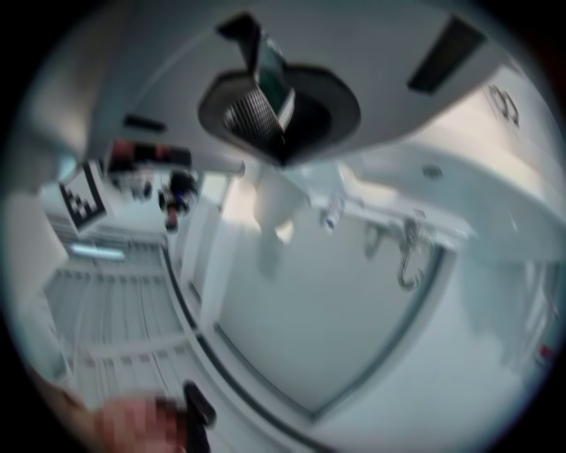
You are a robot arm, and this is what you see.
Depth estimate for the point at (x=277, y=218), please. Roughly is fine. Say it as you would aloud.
one hundred three centimetres

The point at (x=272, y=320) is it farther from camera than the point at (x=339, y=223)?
yes

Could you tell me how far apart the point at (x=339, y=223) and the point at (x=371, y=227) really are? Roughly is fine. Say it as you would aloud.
eighteen centimetres

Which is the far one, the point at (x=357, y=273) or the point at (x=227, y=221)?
the point at (x=227, y=221)

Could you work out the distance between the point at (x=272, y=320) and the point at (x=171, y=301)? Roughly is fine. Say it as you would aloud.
one hundred eighty-four centimetres

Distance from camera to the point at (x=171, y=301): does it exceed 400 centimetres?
no

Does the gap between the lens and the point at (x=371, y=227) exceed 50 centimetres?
yes

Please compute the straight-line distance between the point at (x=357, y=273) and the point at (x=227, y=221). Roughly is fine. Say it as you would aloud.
one hundred eleven centimetres

